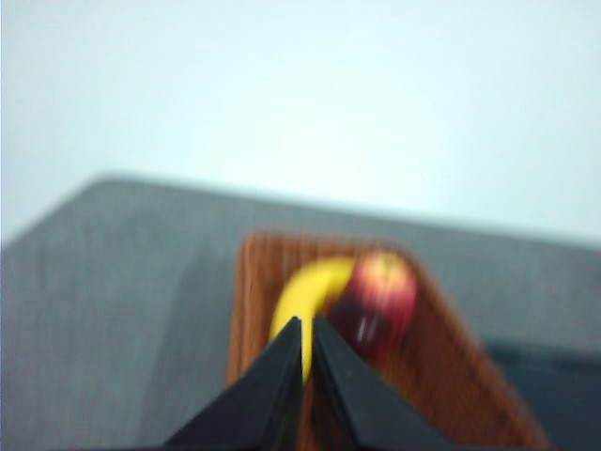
Would you say the red fruit at (379, 296) is less than 0.1 m from the gripper's fingertips?
no
how far forward along the gripper's pointing direction is the banana at (306, 287) relative to the finger tips
Give it in m.
about 0.260 m
how far left-right is the banana at (306, 287) relative to the hand
Give it in m.
0.002 m left
